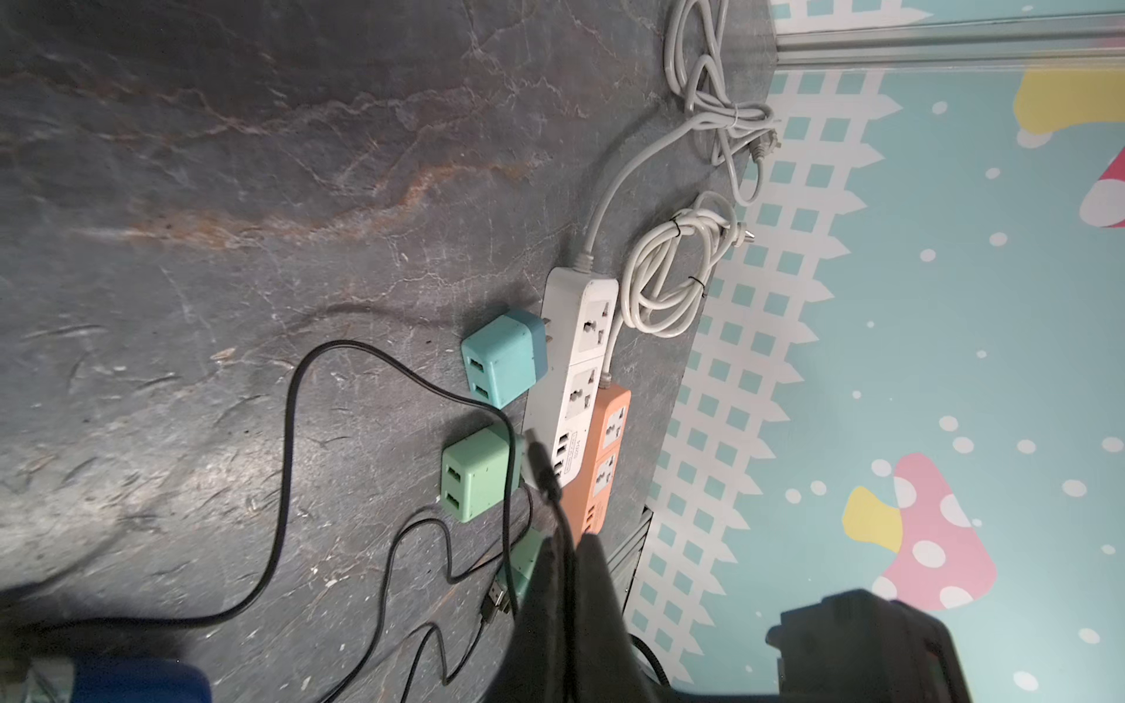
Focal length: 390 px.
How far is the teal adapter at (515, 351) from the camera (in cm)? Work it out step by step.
True span ≈ 5.2 cm
Opposite edges: (469, 383), (545, 332)
Span in pixels = sqrt((545 - 469)^2 + (383 - 332)^2) = 92 px
Distance = focal length * true span / span in pixels = 390 * 5.2 / 92 = 22.0 cm
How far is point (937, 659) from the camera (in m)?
0.107
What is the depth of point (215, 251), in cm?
12.4
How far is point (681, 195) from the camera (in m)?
0.410
